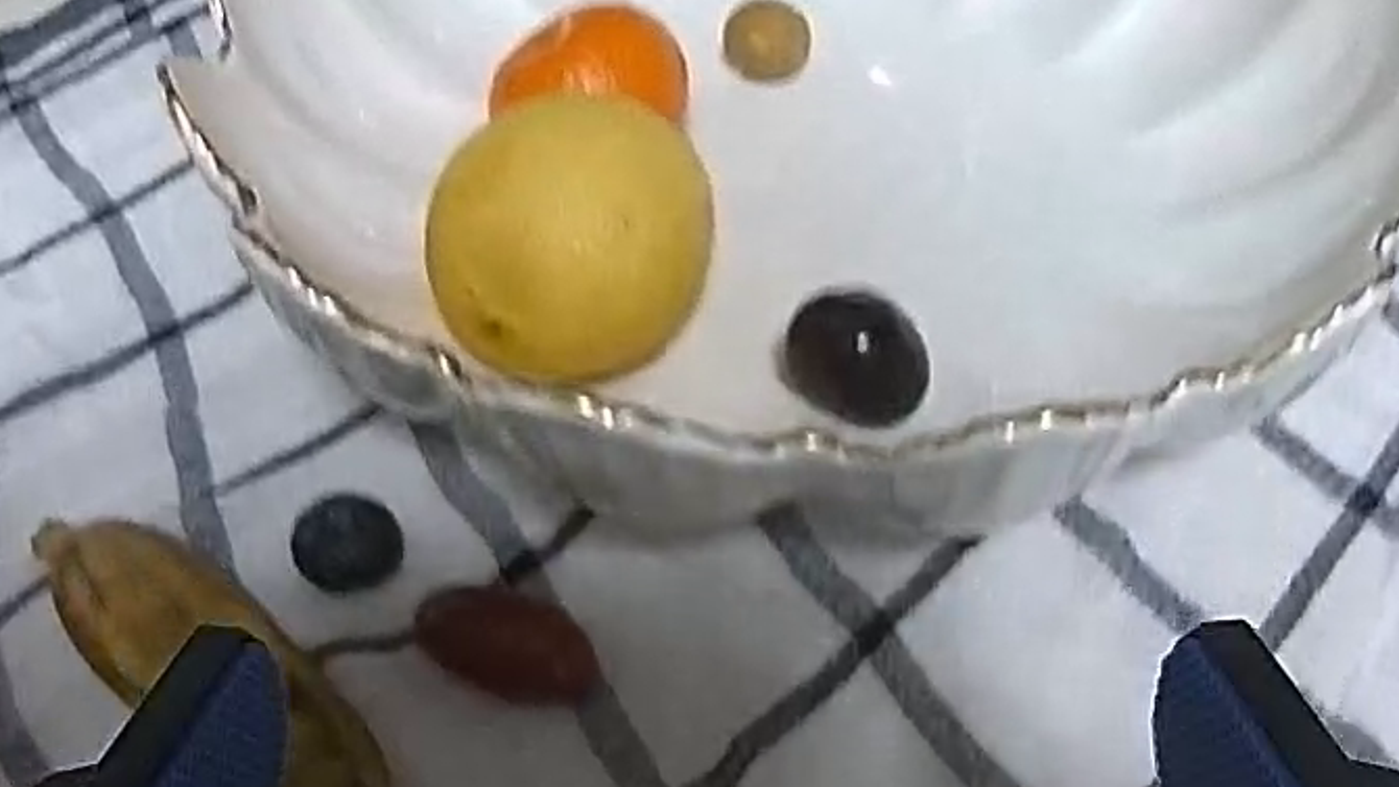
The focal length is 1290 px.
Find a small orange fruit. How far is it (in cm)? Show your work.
Location: (612, 49)
Opposite edges: (505, 59), (686, 63)
Apparent span = √((686 − 505)² + (63 − 59)²) = 181 px
Real span ≈ 4.2 cm
Distance from the camera = focal length × real span ÷ apparent span = 1290 × 4.2 ÷ 181 = 29.9 cm
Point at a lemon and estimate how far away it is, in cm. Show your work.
Location: (566, 236)
Opposite edges: (425, 223), (708, 254)
Apparent span = √((708 − 425)² + (254 − 223)²) = 285 px
Real span ≈ 5.4 cm
Distance from the camera = focal length × real span ÷ apparent span = 1290 × 5.4 ÷ 285 = 24.4 cm
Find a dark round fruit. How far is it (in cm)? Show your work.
Location: (857, 360)
Opposite edges: (793, 321), (925, 392)
Apparent span = √((925 − 793)² + (392 − 321)²) = 150 px
Real span ≈ 2.9 cm
Distance from the camera = focal length × real span ÷ apparent span = 1290 × 2.9 ÷ 150 = 24.9 cm
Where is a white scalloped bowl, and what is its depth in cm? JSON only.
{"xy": [1099, 115], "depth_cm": 32.9}
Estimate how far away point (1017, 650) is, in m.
0.221
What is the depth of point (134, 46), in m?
0.378
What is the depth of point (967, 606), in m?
0.229
